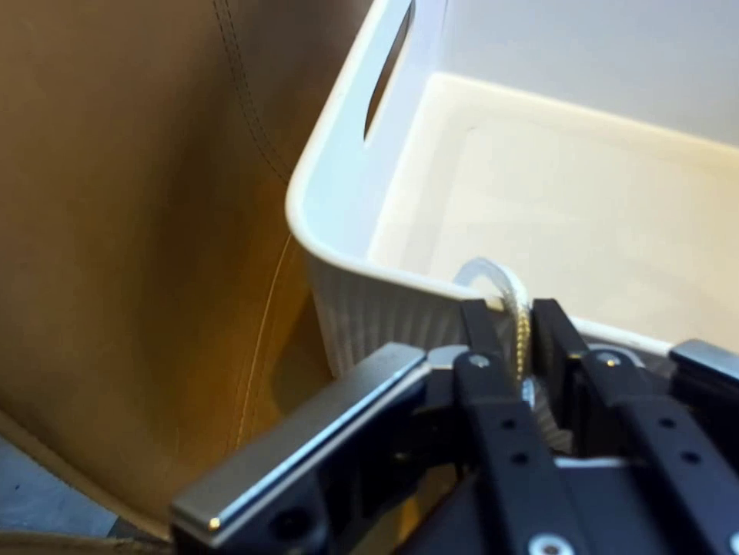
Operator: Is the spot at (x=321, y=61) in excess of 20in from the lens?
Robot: No.
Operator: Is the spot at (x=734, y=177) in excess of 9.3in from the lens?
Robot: Yes.
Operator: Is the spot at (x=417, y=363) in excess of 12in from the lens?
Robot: No.
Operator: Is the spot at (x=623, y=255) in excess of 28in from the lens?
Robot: No.
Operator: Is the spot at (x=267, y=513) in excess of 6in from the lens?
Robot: No.
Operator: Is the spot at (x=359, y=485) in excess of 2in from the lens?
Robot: Yes.
